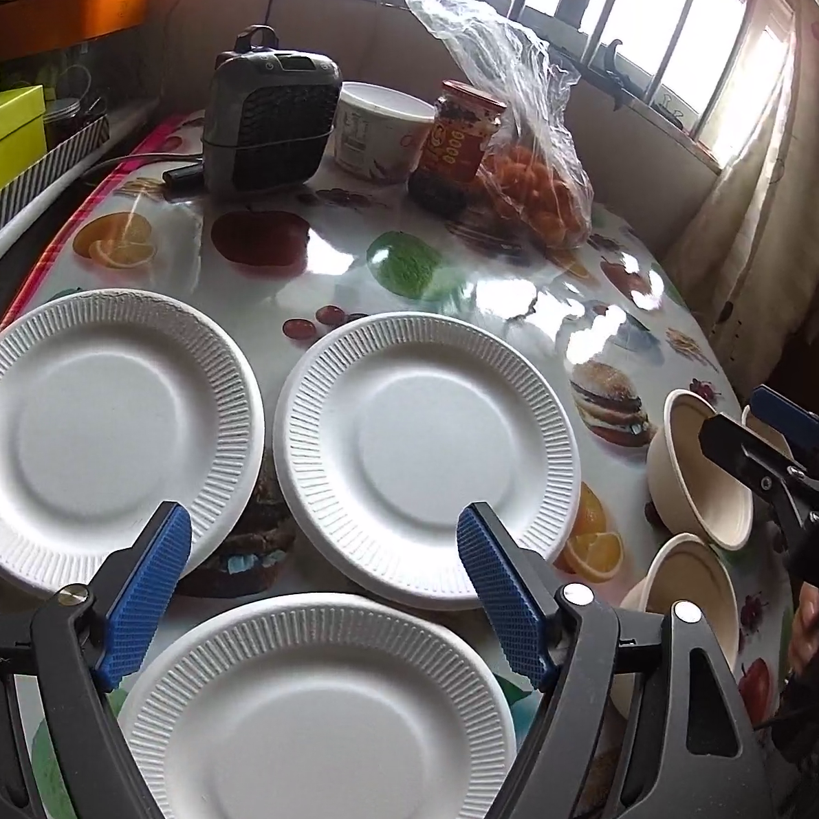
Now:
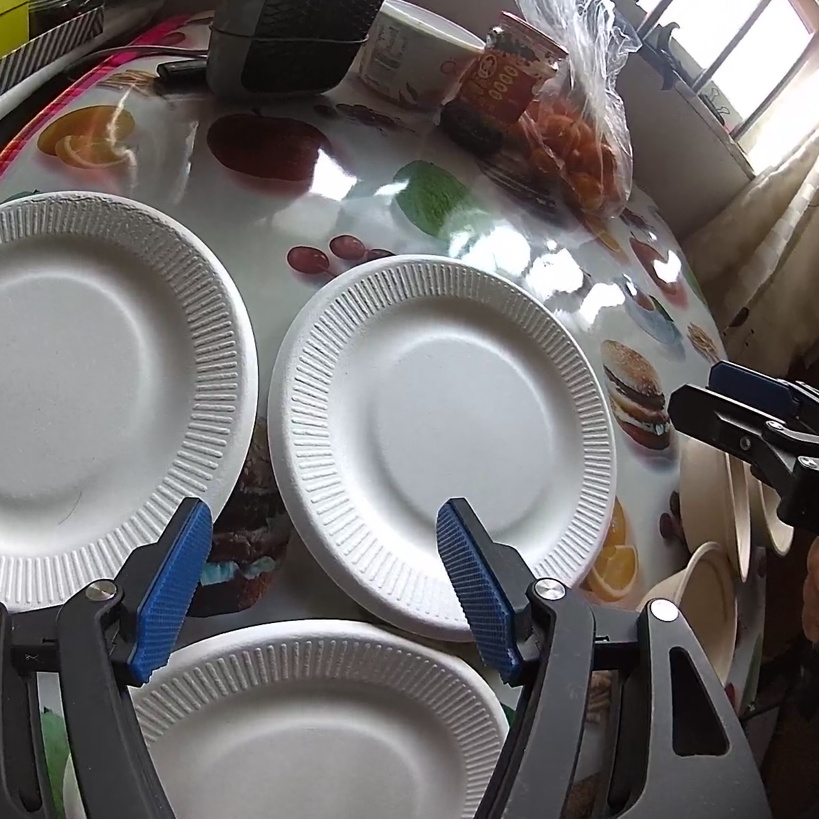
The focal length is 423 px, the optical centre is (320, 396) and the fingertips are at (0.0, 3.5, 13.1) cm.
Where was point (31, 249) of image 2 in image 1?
[82, 334]
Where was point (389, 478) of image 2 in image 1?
[373, 486]
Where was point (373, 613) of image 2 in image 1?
[366, 588]
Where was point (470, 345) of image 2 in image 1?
[436, 379]
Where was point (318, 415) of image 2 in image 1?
[311, 442]
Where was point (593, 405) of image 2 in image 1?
[554, 418]
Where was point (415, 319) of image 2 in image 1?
[388, 363]
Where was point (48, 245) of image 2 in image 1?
[95, 331]
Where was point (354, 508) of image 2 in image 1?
[345, 509]
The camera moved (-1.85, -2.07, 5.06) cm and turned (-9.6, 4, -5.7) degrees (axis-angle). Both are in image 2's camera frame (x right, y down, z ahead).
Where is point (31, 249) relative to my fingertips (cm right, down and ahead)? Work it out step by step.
Match in image 1: (82, 334)
Lens distortion: too large to triangulate
Estimated depth ≈ 14.6 cm
Right of the camera ≈ -12.7 cm
Down from the camera ≈ -6.4 cm
Offset = (right, down, depth) - fingertips = (-12.7, -6.4, 14.6) - (0.0, 3.5, 13.1) = (-12.7, -9.9, 1.5) cm
Between the fingers? no
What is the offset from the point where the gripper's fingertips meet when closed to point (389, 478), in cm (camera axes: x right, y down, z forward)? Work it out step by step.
Match in image 1: (373, 486)
Lens distortion: small
With the camera's turn undone = (373, 486) rotated by (9.6, -4, 5.7) degrees = (337, 417)
Shift in y = 417 - 478 = -61 px
Pixels from centre = 417 - 396 = 21 px
Depth = (focal length × move down - pixels from centre × move ahead) / shift = (423 × (-2.07) - 21 × 5.06) / (-61) = (-875.61 - 106.26) / (-61) = -981.87 / (-61) = 16.1 cm
Right of the camera = (x - centre x) × depth / focal length = (389 - 320) × 16.1 / 423 = 2.6 cm
Down from the camera = (y - centre y) × depth / focal length = (478 - 396) × 16.1 / 423 = 3.1 cm
Offset = (right, down, depth) - fingertips = (2.6, 3.1, 16.1) - (0.0, 3.5, 13.1) = (2.6, -0.4, 3.0) cm
Between the fingers? no
